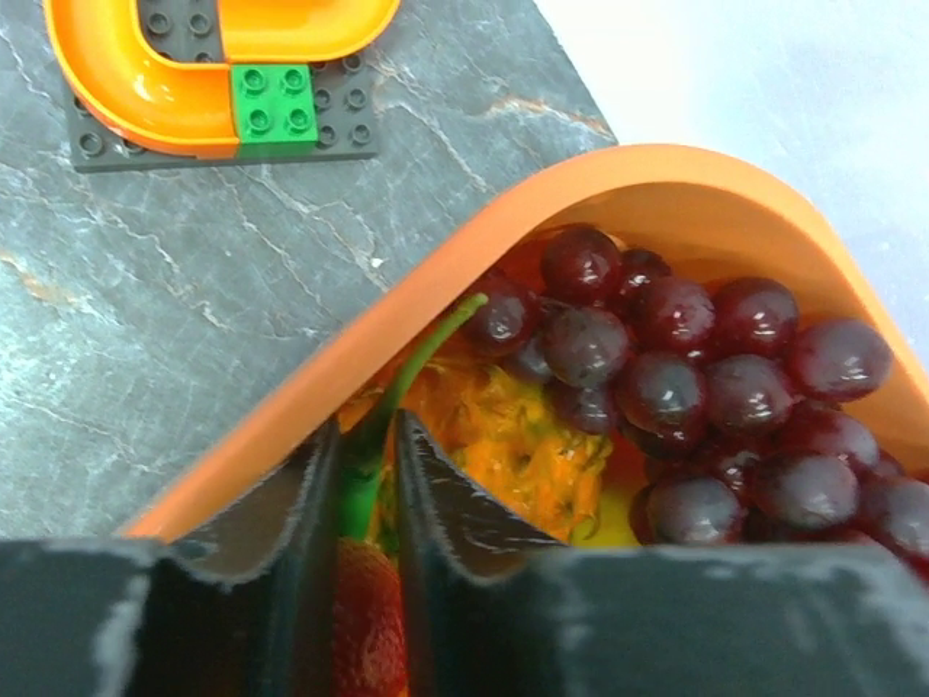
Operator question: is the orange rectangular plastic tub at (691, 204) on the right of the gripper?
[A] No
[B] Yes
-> [B] Yes
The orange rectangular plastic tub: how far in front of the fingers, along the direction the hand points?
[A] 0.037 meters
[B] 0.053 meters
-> [A] 0.037 meters
